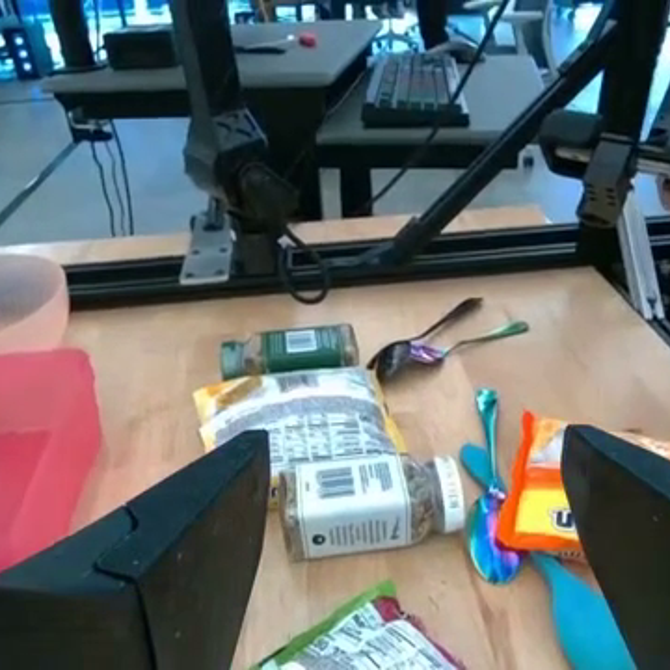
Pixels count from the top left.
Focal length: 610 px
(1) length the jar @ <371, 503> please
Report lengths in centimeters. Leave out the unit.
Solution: 10.6
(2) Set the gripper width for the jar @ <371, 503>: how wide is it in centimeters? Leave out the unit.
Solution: 5.4
